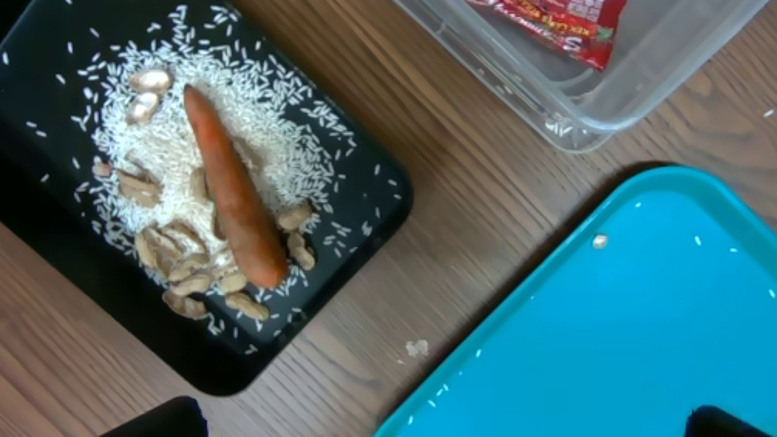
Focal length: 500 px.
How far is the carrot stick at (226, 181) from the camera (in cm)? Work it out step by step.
Physical size ≈ 13.2 cm
Opposite edges: (185, 89), (274, 286)
Size in the image = √((274 − 185)² + (286 − 89)²) = 216 px
Depth = focal length × physical size ÷ size in the image = 500 × 13.2 ÷ 216 = 30.6 cm
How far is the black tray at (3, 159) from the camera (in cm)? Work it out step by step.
Physical size ≈ 19.3 cm
Opposite edges: (44, 256), (246, 21)
Size in the image = √((246 − 44)² + (256 − 21)²) = 310 px
Depth = focal length × physical size ÷ size in the image = 500 × 19.3 ÷ 310 = 31.1 cm
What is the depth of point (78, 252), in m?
0.321
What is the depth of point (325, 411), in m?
0.348
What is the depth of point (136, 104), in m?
0.309
